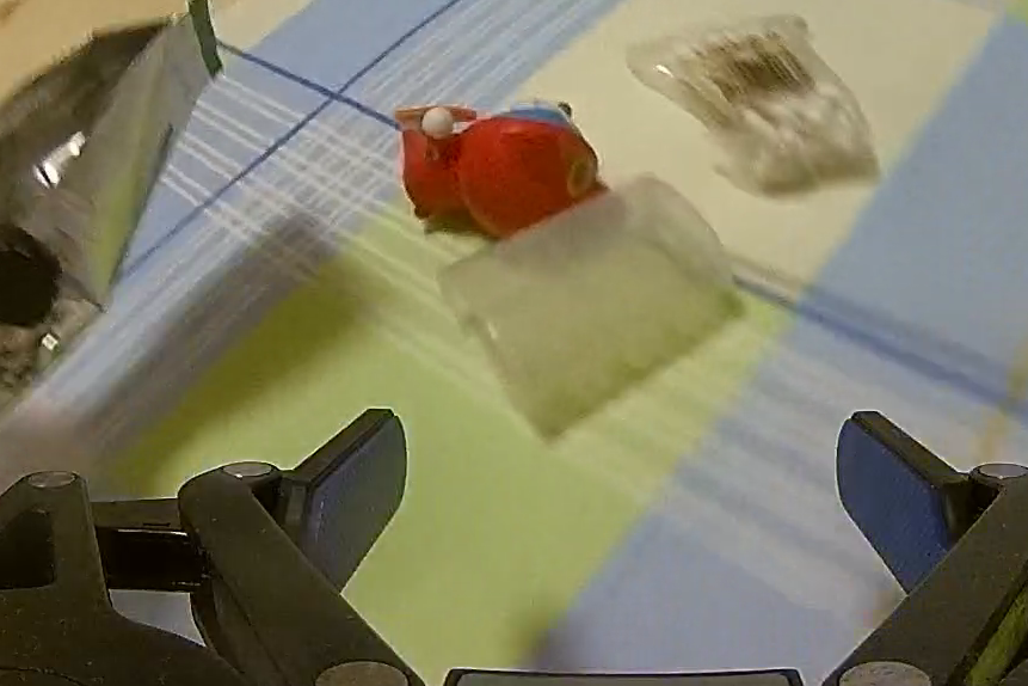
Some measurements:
Q: If the wrist turned the camera away from the pouch, would it be turning right or left?
A: Right.
Q: If the pouch is to end up where the translucent white block located at column 590, row 308 is now, must it go left or right in the camera view?
A: Right.
